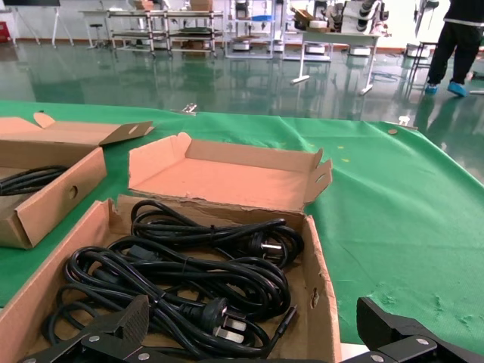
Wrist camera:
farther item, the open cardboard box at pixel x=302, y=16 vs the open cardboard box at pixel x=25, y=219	open cardboard box at pixel x=302, y=16
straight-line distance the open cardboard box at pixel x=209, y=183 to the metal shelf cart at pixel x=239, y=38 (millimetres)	4802
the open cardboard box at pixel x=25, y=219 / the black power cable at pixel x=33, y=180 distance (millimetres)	121
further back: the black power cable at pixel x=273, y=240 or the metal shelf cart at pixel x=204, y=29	metal shelf cart
